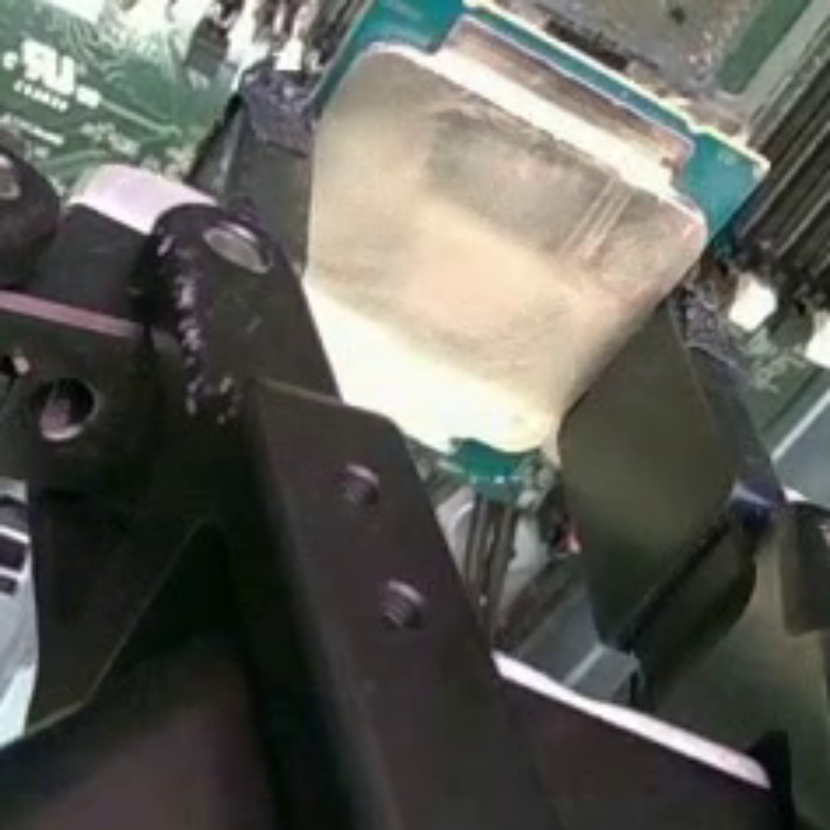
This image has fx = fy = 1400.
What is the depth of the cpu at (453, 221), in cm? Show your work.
Real size ≈ 4.1 cm
Opposite edges: (314, 143), (638, 325)
Apparent size = √((638 − 314)² + (325 − 143)²) = 372 px
Distance from the camera = focal length × real size / apparent size = 1400 × 4.1 / 372 = 15.4 cm
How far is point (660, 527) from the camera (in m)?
0.134
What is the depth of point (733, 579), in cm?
12.1
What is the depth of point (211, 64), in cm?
26.2
